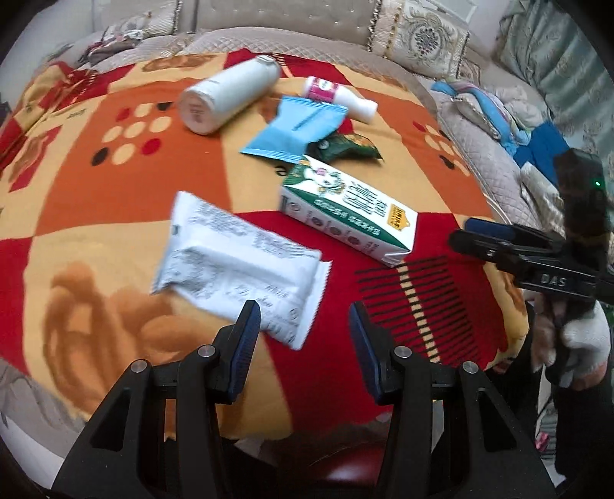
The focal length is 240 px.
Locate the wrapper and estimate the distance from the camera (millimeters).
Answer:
(238, 268), 154 millimeters

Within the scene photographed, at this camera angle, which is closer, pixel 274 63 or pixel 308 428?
pixel 308 428

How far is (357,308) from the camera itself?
0.110 meters

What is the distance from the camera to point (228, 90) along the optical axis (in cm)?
21.0

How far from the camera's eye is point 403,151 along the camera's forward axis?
12.03 inches

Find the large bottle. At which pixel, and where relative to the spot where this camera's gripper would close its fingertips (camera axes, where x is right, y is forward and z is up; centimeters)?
(226, 99), offset (-8.5, 8.1, 20.0)

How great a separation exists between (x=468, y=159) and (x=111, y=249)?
1.219 m

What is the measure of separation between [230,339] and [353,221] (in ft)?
0.423

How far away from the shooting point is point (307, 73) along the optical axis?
38.1 centimetres

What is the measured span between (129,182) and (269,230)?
16.4cm

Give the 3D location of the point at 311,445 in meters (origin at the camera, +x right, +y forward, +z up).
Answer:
(0.005, 0.129, -0.141)

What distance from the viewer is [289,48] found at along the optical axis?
30.26 inches

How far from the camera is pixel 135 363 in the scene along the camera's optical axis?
0.065m

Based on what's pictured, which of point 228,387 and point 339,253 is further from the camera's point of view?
point 339,253

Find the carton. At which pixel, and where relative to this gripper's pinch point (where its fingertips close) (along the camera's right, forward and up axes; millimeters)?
(349, 211), offset (35, 49, 65)

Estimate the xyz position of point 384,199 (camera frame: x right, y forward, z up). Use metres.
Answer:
(0.070, 0.194, 0.045)

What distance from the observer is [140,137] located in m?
0.224

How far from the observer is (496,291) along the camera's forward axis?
227 millimetres

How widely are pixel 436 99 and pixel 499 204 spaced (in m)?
0.764

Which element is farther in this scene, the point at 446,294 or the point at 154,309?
the point at 446,294

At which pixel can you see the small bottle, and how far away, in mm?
[337,96], 276 mm
